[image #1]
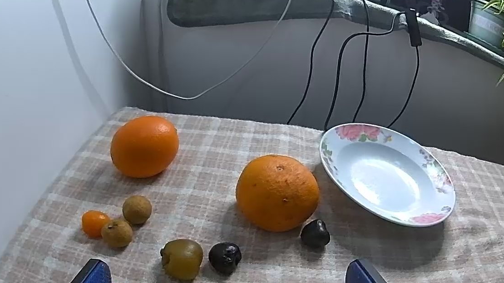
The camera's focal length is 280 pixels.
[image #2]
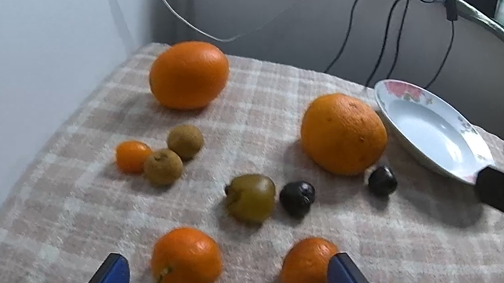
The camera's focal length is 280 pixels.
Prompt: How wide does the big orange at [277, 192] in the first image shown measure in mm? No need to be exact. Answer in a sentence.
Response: It measures about 72 mm.

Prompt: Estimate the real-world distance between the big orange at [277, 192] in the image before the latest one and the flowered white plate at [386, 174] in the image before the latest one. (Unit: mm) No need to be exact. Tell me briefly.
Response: approx 178 mm

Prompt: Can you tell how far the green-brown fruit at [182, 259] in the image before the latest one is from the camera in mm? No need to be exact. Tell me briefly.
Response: About 200 mm from the camera.

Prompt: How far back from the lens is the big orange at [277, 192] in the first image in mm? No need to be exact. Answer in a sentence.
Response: The camera is 226 mm from the big orange at [277, 192] in the first image.

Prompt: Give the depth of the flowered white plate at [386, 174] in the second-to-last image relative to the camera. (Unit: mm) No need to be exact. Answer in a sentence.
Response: I'd say 308 mm.

